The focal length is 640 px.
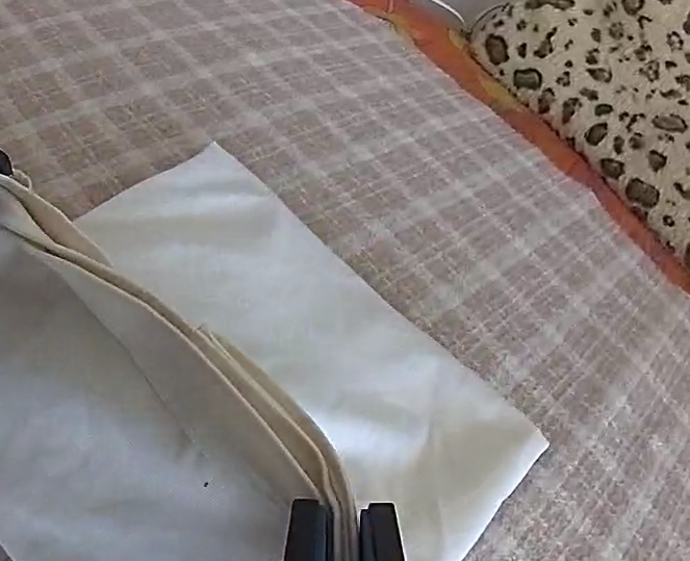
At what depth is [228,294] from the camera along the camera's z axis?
0.270m

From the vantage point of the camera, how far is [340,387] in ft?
0.835

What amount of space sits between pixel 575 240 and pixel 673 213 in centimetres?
10.6

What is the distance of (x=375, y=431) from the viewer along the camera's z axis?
0.244 metres

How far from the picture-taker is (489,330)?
1.045 ft

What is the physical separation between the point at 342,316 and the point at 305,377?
3.9 cm

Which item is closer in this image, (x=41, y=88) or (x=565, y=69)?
(x=41, y=88)

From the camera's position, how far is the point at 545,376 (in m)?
0.313

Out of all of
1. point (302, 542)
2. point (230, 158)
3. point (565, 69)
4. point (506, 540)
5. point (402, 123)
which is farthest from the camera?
point (565, 69)

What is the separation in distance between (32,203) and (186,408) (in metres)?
0.072

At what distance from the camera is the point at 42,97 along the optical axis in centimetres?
32.3

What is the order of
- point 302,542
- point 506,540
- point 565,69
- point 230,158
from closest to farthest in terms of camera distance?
point 302,542
point 506,540
point 230,158
point 565,69

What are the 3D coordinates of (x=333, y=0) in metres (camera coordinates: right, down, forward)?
(-0.009, -0.234, 0.499)

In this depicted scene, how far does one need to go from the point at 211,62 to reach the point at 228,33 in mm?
42

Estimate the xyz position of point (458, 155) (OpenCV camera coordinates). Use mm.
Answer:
(72, -81, 404)

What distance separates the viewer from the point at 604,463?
0.291m

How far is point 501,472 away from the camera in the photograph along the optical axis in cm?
24.8

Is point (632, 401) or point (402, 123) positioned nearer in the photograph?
point (632, 401)

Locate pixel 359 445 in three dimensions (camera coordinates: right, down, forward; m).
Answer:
(0.006, 0.062, 0.237)

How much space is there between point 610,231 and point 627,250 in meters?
0.017

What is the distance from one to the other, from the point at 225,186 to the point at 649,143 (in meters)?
0.320

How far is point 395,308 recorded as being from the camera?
0.303 meters

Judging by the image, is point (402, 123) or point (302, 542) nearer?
point (302, 542)
